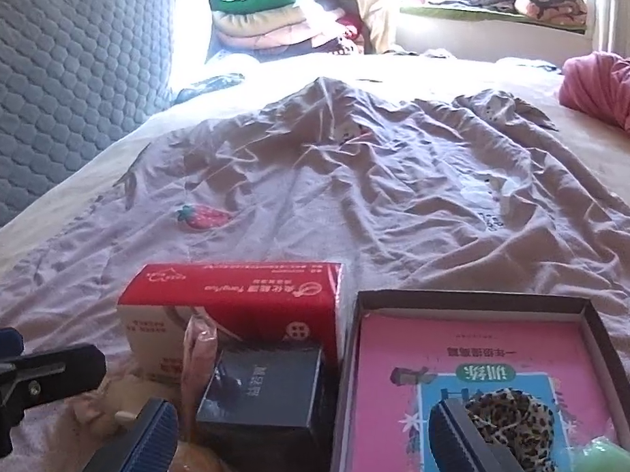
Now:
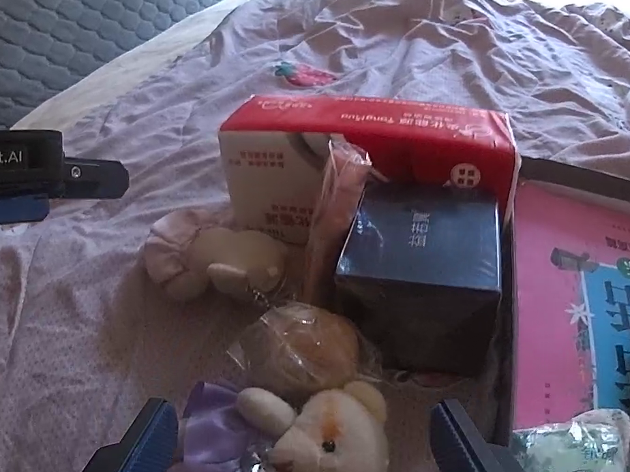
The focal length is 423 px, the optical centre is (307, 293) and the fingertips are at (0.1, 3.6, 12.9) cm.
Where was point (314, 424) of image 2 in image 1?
out of view
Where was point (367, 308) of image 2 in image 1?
[222, 441]
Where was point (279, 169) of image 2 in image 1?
[162, 333]
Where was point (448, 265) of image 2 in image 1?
[274, 409]
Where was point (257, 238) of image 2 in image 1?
[150, 388]
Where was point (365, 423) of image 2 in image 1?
out of view
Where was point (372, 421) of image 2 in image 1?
out of view
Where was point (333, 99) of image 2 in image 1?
[203, 267]
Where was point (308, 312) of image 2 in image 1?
[180, 448]
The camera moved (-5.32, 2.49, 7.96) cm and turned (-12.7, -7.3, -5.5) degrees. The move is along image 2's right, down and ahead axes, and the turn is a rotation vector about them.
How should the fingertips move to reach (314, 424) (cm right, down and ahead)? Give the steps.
Match in image 1: out of view, so can't triangulate
Estimated depth ≈ 16.1 cm
Right of the camera ≈ 0.3 cm
Down from the camera ≈ 5.2 cm
From the fingertips = (right, down, depth) - fingertips = (0.3, 5.2, 16.1) - (0.1, 3.6, 12.9) = (0.2, 1.6, 3.2) cm
If I closed now, would that point be between the fingertips? no
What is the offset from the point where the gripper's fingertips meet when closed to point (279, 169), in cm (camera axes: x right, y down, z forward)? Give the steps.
Match in image 1: (162, 333)
Lens distortion: too large to triangulate
Estimated depth ≈ 24.1 cm
Right of the camera ≈ -1.6 cm
Down from the camera ≈ -7.3 cm
From the fingertips = (right, down, depth) - fingertips = (-1.6, -7.3, 24.1) - (0.1, 3.6, 12.9) = (-1.7, -10.9, 11.2) cm
If I closed now, would that point be between the fingertips? no
